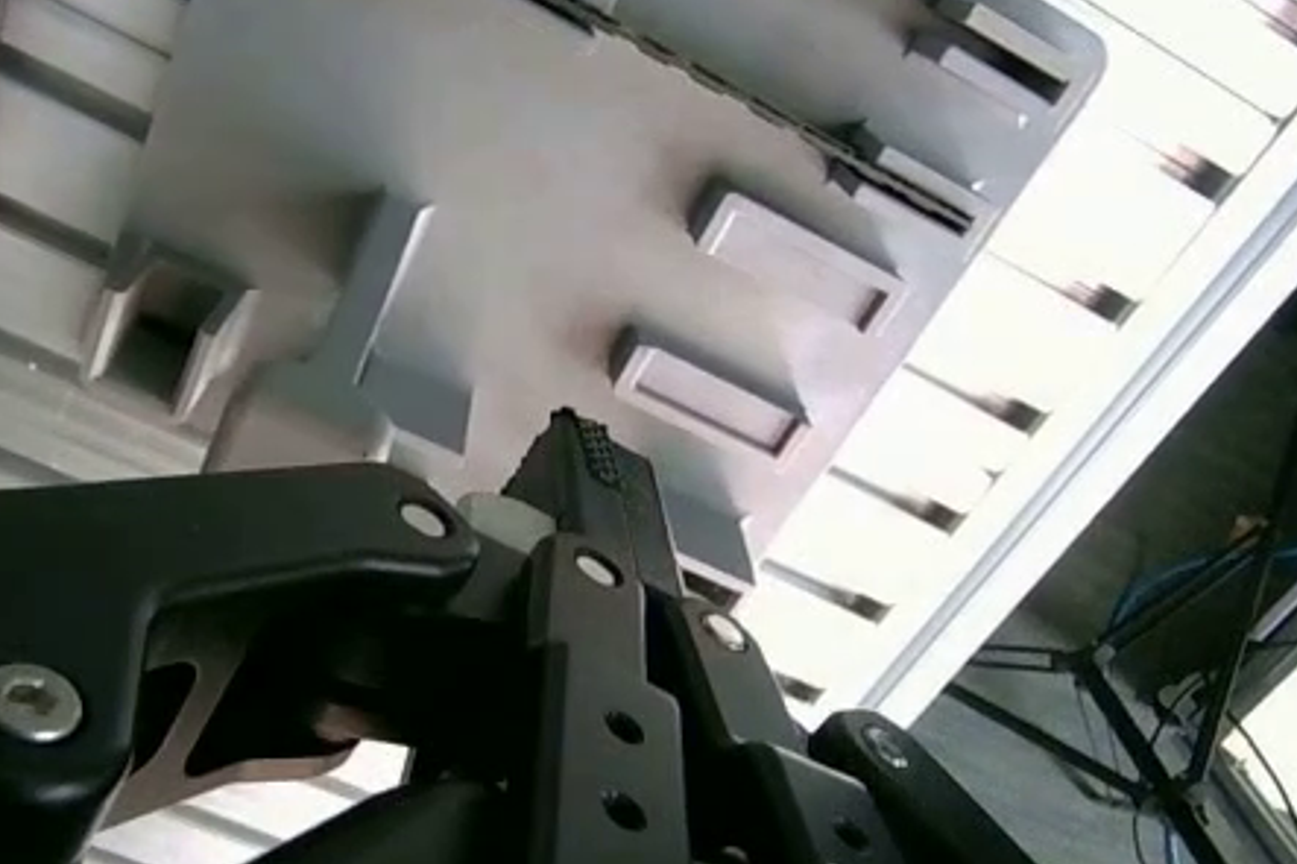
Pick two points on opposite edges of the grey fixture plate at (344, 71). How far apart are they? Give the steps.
True size ≈ 21.9 cm
Opposite edges: (179, 43), (956, 276)
Size in pixels = √((956 - 179)² + (276 - 43)²) = 811 px
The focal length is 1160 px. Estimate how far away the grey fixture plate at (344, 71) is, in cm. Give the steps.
Distance = focal length × true size / size in pixels = 1160 × 21.9 / 811 = 31.3 cm
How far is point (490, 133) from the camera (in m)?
0.307
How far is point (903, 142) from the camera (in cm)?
30.3
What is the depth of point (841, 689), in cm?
41.0
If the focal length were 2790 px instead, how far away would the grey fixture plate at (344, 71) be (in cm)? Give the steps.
Distance = focal length × true size / size in pixels = 2790 × 21.9 / 811 = 75.3 cm
